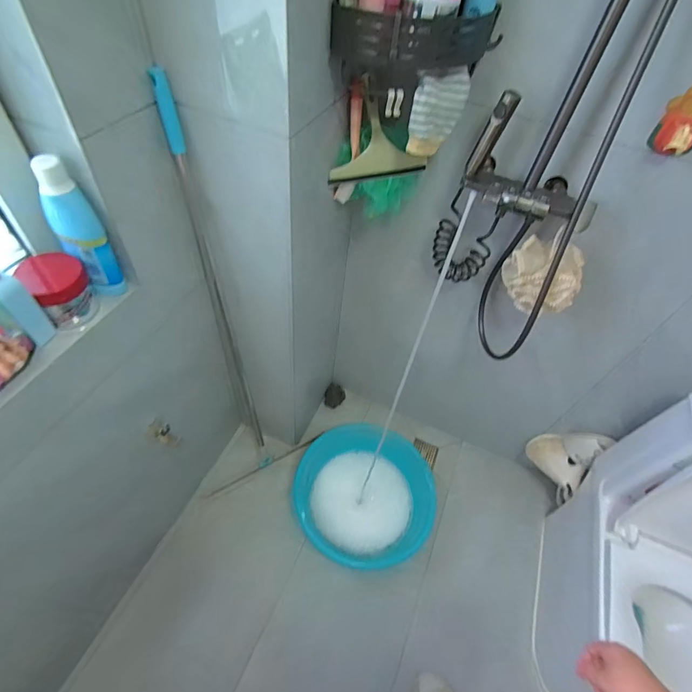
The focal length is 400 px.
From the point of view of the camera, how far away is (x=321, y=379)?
1.618 metres

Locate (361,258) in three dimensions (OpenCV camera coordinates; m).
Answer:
(0.045, -0.259, 1.186)

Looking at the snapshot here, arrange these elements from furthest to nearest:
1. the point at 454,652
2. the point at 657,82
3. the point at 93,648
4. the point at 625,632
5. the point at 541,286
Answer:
the point at 454,652 → the point at 93,648 → the point at 625,632 → the point at 541,286 → the point at 657,82

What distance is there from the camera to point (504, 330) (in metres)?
1.100

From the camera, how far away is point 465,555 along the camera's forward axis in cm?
134.5

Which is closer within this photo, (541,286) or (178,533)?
(541,286)

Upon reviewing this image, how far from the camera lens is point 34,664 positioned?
89.1cm

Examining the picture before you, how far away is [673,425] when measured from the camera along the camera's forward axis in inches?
37.53

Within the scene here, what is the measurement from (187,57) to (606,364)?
1.138 metres

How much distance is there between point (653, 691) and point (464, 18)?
36.92 inches

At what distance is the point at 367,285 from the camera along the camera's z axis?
4.142 feet

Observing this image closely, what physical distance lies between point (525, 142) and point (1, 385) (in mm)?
997

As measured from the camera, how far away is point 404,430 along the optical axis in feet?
5.277

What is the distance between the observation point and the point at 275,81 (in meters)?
0.569

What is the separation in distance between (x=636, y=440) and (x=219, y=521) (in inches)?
49.83

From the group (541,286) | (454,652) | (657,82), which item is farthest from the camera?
(454,652)

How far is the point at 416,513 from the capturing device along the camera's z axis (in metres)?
1.369

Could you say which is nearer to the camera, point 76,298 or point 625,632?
point 76,298

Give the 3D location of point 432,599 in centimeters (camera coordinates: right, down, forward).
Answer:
(27.7, 81.1, 128.5)

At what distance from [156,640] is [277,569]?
14.64 inches

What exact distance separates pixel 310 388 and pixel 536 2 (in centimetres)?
121.6

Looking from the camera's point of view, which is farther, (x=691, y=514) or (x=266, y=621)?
(x=266, y=621)

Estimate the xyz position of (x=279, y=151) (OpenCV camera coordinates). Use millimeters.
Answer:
(-106, -312, 643)
